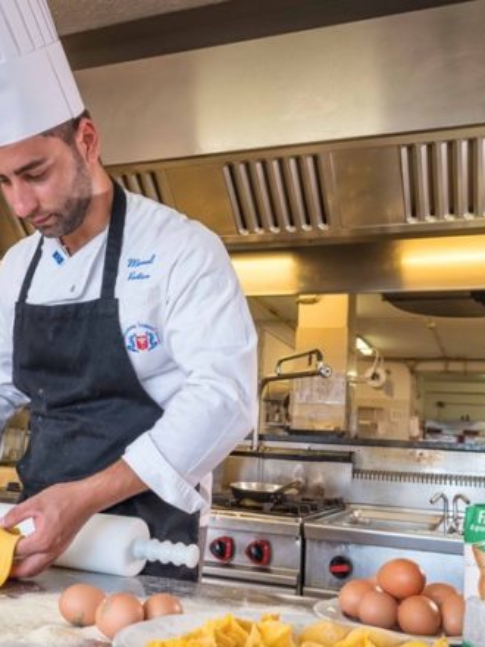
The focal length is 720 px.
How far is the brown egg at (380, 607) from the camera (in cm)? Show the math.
Edge pixels: (357, 609), (397, 609)
Actual size ≈ 5.0 cm
Size in the image = 397 − 357 = 40 px
Distance from the camera = focal length × actual size ÷ size in the image = 720 × 5.0 ÷ 40 = 90.0 cm
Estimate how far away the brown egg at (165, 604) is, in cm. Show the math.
Edge pixels: (143, 608), (180, 601)
Actual size ≈ 4.2 cm
Size in the image = √((180 − 143)² + (608 − 601)²) = 38 px
Distance from the camera = focal length × actual size ÷ size in the image = 720 × 4.2 ÷ 38 = 79.6 cm
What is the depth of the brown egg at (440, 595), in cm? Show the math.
Edge pixels: (422, 594), (461, 594)
Actual size ≈ 5.0 cm
Size in the image = 461 − 422 = 39 px
Distance from the camera = focal length × actual size ÷ size in the image = 720 × 5.0 ÷ 39 = 92.3 cm
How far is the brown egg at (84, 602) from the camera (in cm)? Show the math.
Edge pixels: (58, 600), (104, 600)
Actual size ≈ 5.3 cm
Size in the image = 104 − 58 = 46 px
Distance from the camera = focal length × actual size ÷ size in the image = 720 × 5.3 ÷ 46 = 83.0 cm
